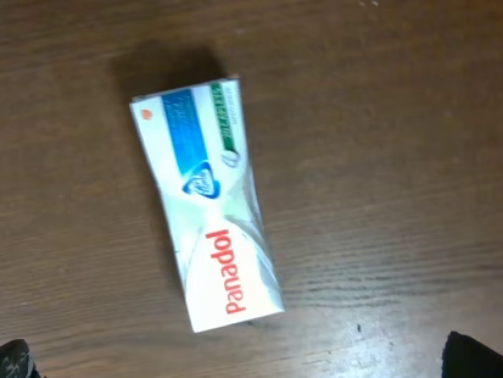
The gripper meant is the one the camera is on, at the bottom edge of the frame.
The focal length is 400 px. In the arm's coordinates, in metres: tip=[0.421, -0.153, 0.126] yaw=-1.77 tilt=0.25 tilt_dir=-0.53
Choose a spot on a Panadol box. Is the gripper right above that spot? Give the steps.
Panadol box: pixel (206, 239)
Going straight down, the gripper lands at: (206, 250)
Error right in the picture ≈ 0.000 m
Error up in the picture ≈ 0.005 m
Picture right, in the arm's axes = (cos(yaw), sin(yaw)) = (cos(-1.77), sin(-1.77)) = (-0.198, -0.980)
Picture up, in the arm's axes = (-sin(yaw), cos(yaw)) = (0.980, -0.198)
Move = error right × picture right + error up × picture up = 0.000 × (-0.198, -0.980) + 0.005 × (0.980, -0.198) = (0.005, -0.001) m
New position = tip + move = (0.421, -0.153) + (0.005, -0.001) = (0.426, -0.154) m
Length of the move = √(0.005² + (-0.001)²) = 0.005 m
Lined up (within 0.02 m)? 0.005 < 0.02, so yes
